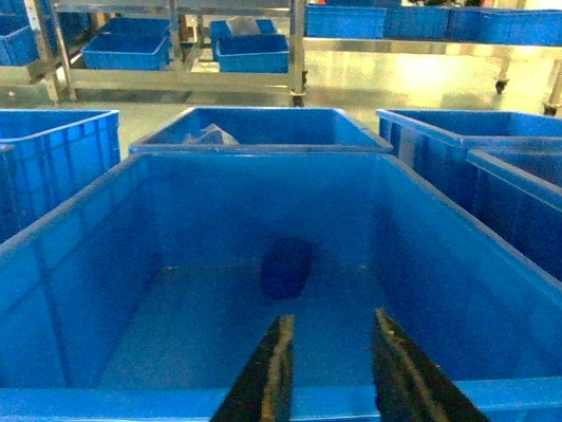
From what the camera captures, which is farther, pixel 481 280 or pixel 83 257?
pixel 83 257

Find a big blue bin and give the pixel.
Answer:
(318,338)

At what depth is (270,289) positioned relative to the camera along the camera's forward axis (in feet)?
1.610

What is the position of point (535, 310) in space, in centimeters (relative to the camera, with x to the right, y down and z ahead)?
(13.5, 5.3, 22.0)

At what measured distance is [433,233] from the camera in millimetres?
362

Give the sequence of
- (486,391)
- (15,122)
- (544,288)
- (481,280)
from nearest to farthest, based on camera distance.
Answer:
1. (486,391)
2. (544,288)
3. (481,280)
4. (15,122)

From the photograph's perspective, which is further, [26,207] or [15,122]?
[15,122]

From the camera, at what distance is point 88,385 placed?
347 millimetres

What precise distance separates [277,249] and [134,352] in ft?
0.668

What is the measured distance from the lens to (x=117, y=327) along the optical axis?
0.417 m

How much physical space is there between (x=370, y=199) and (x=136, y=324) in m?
0.312

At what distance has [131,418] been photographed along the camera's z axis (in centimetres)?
13.3

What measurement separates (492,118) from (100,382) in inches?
38.51

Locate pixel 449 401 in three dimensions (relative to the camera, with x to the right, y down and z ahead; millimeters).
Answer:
(29, 32, 70)

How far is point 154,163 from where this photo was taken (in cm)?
52.7

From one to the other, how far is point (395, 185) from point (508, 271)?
9.28 inches

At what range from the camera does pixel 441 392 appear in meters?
0.072

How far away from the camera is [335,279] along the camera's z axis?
20.87 inches
